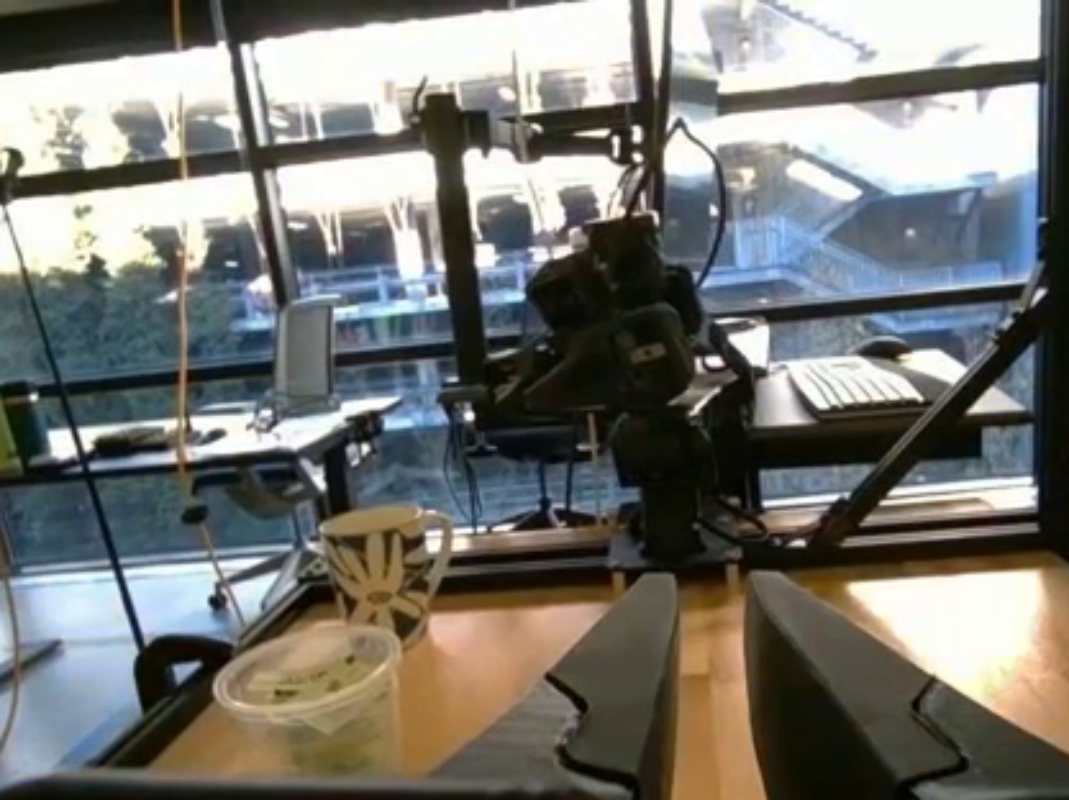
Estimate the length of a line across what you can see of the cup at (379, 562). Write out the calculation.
Physical size ≈ 10.5 cm
Edge pixels: (323, 542), (439, 584)
Apparent size = √((439 − 323)² + (584 − 542)²) = 123 px
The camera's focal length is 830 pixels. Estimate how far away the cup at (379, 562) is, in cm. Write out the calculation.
Distance = focal length × physical size ÷ apparent size = 830 × 10.5 ÷ 123 = 70.9 cm
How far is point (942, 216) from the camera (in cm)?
311.5
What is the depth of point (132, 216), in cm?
330.3
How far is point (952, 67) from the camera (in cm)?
301.9
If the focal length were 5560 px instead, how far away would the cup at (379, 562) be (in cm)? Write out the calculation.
Distance = focal length × physical size ÷ apparent size = 5560 × 10.5 ÷ 123 = 474.6 cm
